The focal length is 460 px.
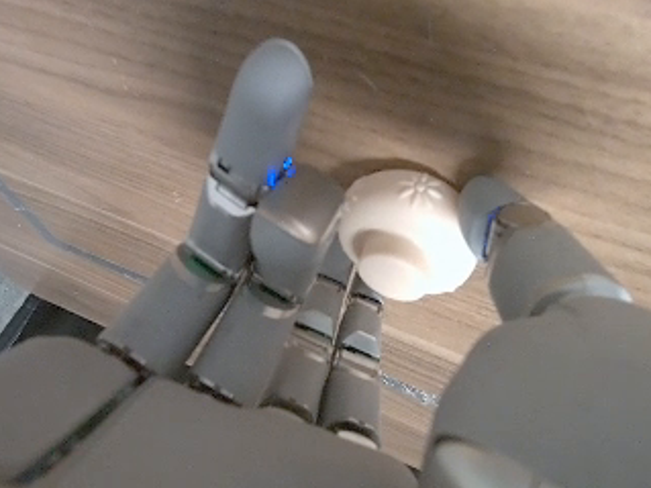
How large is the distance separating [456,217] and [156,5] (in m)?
0.104

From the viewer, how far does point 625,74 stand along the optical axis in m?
0.101

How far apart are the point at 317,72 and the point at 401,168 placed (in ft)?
0.116

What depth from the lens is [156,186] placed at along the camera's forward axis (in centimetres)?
22.7

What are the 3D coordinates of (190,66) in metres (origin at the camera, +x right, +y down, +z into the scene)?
(-0.043, -0.052, 0.153)

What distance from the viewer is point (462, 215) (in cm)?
13.0

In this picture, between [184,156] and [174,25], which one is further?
[184,156]

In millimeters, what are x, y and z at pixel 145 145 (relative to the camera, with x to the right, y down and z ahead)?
(-77, -38, 201)

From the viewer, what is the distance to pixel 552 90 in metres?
0.111

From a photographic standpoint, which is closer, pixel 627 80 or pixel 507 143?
pixel 627 80

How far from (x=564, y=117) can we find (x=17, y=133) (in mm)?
255

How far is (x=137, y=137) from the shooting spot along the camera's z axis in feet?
0.650

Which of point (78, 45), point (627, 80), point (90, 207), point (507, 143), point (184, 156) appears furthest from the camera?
point (90, 207)

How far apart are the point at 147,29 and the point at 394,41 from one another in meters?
0.080

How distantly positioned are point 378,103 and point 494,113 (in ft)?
0.103

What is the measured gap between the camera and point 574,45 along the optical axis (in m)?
0.102

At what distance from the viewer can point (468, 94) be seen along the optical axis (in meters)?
0.120

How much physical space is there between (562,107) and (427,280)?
5.4 centimetres

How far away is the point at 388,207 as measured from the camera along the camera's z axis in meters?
0.134

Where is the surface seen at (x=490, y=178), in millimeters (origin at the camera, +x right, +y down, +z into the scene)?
(46, -16, 130)

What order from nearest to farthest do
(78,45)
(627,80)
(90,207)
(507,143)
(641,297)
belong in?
1. (627,80)
2. (507,143)
3. (641,297)
4. (78,45)
5. (90,207)

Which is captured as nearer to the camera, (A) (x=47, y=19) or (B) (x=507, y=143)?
(B) (x=507, y=143)

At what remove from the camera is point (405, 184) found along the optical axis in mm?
135
